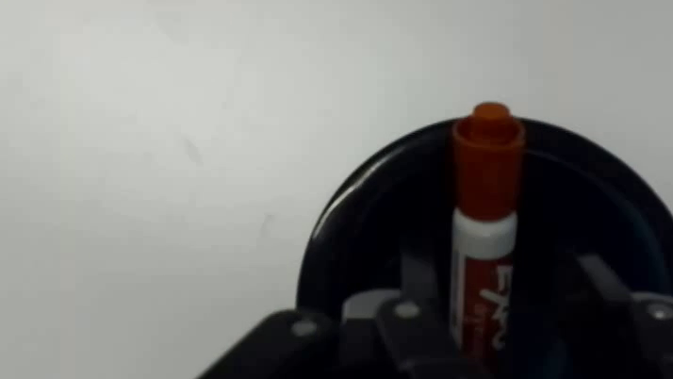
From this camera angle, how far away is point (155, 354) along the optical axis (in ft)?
0.862

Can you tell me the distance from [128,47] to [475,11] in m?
0.147

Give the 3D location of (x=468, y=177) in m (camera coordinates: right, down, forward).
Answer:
(0.034, -0.003, 0.176)

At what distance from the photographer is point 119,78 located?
292mm

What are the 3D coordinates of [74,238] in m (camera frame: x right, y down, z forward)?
(-0.102, 0.019, 0.275)

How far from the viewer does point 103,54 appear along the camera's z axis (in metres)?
0.295

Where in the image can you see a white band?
(484,237)

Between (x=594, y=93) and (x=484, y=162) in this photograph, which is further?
(x=594, y=93)

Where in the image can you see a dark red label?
(484, 304)

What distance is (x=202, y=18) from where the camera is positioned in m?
0.298

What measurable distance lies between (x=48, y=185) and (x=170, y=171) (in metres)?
0.048

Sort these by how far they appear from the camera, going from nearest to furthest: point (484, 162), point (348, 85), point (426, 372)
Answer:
point (426, 372) < point (484, 162) < point (348, 85)

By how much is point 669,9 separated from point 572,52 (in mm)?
48

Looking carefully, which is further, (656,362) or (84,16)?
(84,16)

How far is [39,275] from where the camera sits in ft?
0.891

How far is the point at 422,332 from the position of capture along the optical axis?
119 millimetres

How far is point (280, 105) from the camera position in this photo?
0.941ft

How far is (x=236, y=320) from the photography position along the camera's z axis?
0.870ft
